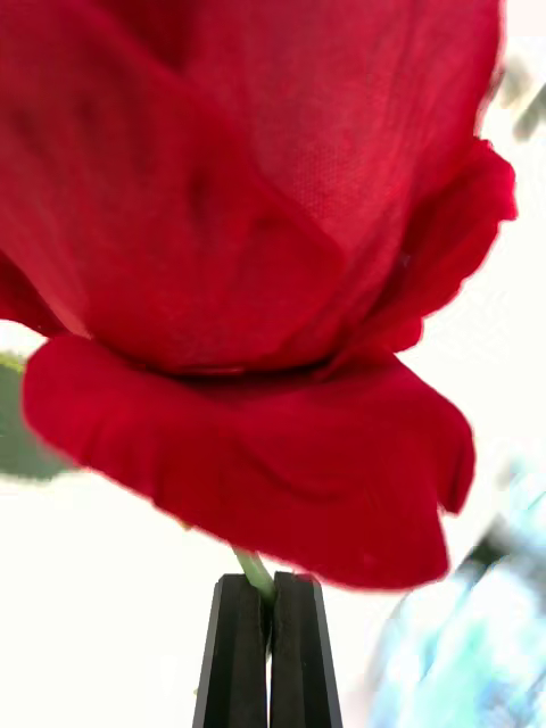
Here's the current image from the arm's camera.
Query: Could you estimate how far point (199, 554) is from the camera (inches)? Roughly is fine. Number only.
Result: 12
Query: Which is the closer of the two, point (501, 248) or point (122, 542)?
Result: point (122, 542)
Query: In this picture, how far from the camera is point (67, 672) (inches)? Roughly is fine. Number only.
Result: 10
Query: Point (126, 524) — depth (inches)? Roughly is fine. Number only.
Result: 12
Query: ok so point (491, 282) and point (47, 686), which one is further away from the camera in this shot
Result: point (491, 282)
Query: Please determine how far apart point (501, 248) and point (122, 542) are. Report lengths in inches. Roughly is fine. Number only.
Result: 17
